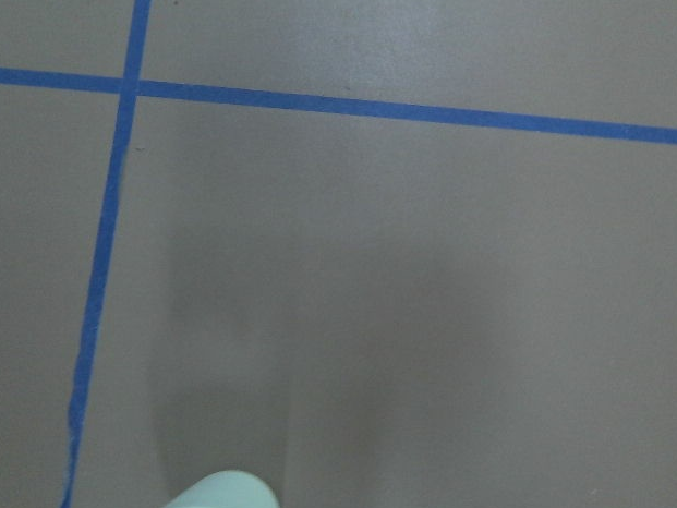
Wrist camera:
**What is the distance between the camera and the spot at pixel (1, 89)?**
roughly 307 millimeters

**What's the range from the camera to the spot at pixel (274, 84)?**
roughly 313 millimeters

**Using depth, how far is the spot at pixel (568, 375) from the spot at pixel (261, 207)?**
roughly 212 millimeters

